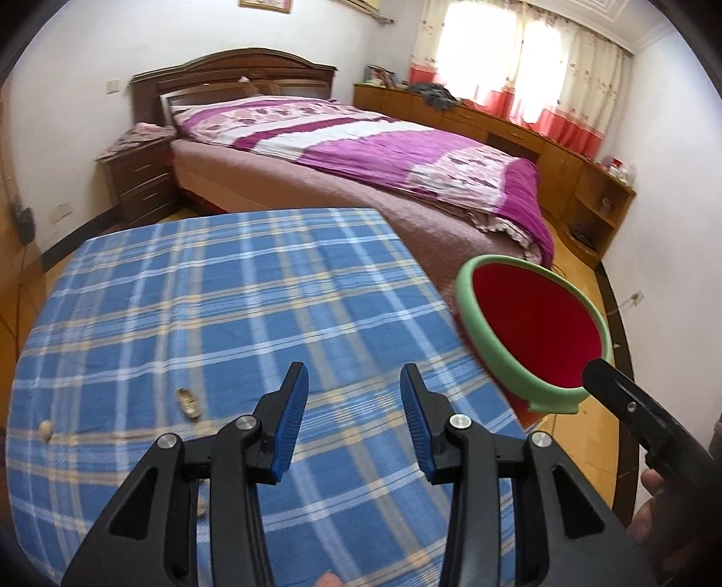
depth gap pixel x=412, y=106 vs pixel x=179, y=415: 2348 millimetres
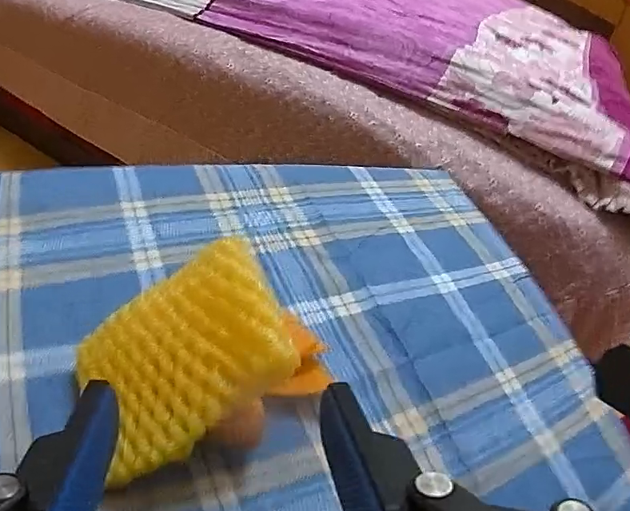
depth gap pixel x=46, y=148 vs pixel x=544, y=223: 480 millimetres
